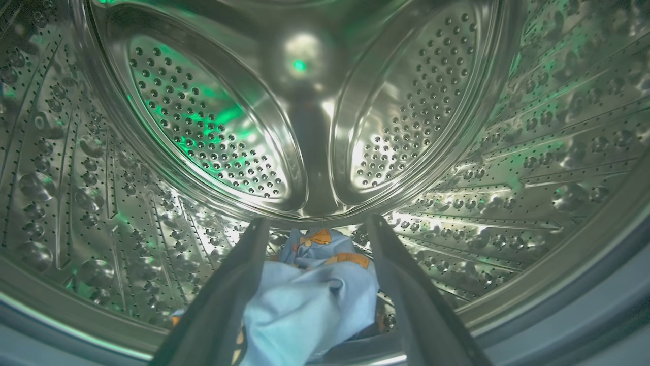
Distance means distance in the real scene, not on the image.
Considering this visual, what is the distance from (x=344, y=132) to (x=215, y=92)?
185 mm

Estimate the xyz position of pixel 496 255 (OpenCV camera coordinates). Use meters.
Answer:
(0.180, 0.063, 0.257)

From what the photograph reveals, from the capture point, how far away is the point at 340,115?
346mm

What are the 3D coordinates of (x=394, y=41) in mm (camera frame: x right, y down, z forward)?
(88, -190, 305)

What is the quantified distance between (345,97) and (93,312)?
32.2 centimetres

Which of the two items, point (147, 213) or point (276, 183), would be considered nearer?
point (147, 213)

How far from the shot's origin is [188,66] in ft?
1.042

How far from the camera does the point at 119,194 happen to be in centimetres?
28.1

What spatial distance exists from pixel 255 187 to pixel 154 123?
0.547ft

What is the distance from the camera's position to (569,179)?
22.3cm

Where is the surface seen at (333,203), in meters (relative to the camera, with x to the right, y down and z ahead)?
(0.016, 0.015, 0.424)

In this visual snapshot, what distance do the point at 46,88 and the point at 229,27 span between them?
19.2cm

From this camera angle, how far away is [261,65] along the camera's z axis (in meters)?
0.312

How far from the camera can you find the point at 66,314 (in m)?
0.127

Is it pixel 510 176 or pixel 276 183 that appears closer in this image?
pixel 510 176

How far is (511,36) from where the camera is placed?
0.287 metres

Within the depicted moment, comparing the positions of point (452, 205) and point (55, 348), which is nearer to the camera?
point (55, 348)

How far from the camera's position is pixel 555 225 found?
0.723 ft

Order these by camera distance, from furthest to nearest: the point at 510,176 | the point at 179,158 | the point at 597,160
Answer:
the point at 179,158, the point at 510,176, the point at 597,160

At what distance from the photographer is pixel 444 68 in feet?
1.091

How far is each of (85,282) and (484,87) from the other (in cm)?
50.1

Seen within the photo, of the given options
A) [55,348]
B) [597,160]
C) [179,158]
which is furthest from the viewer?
[179,158]

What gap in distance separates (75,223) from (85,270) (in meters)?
0.047
